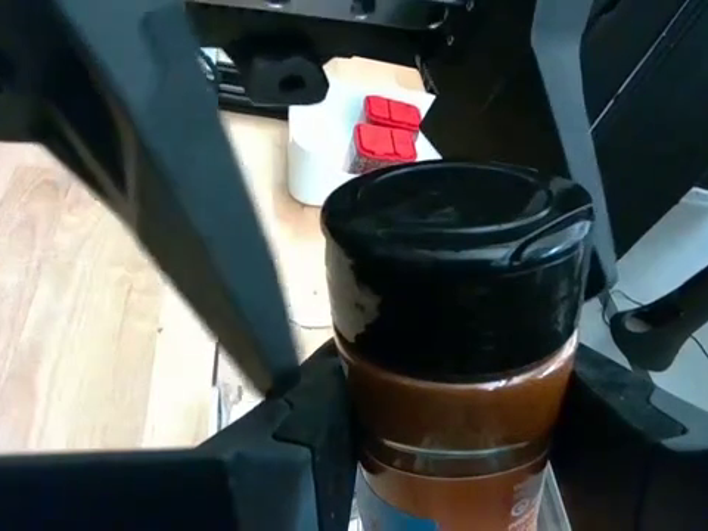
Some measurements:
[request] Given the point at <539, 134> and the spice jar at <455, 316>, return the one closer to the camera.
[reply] the spice jar at <455, 316>
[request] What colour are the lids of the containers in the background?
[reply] Bright red.
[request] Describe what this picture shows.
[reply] A black gripper holds a brown container with a black lid above a light wooden surface, with red-lidded containers on something white in the background.
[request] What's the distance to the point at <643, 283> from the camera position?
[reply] roughly 1.900 m
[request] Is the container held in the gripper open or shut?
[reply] It is shut, with its lid on.
